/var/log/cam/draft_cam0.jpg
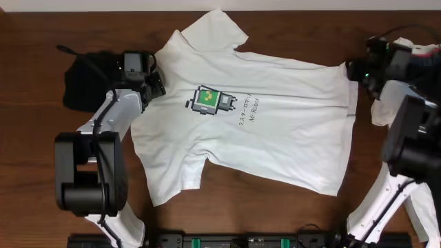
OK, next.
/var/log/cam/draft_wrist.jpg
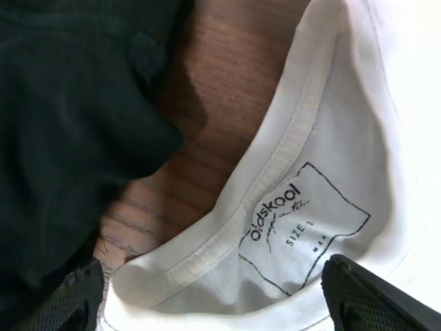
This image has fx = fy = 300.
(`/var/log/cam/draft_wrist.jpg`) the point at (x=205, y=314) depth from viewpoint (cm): 13.2
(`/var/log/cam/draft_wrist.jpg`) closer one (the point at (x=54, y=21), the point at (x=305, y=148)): point at (x=54, y=21)
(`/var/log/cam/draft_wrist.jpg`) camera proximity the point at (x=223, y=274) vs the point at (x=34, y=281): point at (x=34, y=281)
